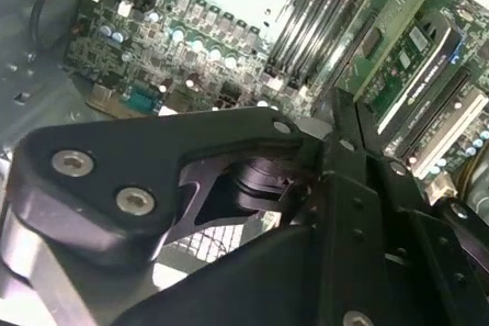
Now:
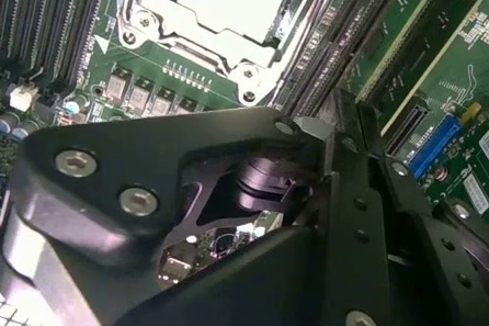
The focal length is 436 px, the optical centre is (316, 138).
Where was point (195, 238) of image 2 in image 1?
hidden
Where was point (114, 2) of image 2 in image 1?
out of view
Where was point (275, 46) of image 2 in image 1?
out of view
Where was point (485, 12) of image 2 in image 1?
out of view
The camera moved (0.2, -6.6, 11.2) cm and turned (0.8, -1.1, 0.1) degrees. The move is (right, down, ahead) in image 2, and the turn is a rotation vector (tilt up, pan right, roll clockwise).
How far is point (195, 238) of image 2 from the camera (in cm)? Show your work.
In image 1: hidden, so can't triangulate
Estimated depth ≈ 23.8 cm
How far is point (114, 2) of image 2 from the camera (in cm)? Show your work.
In image 1: out of view, so can't triangulate
Estimated depth ≈ 17.6 cm
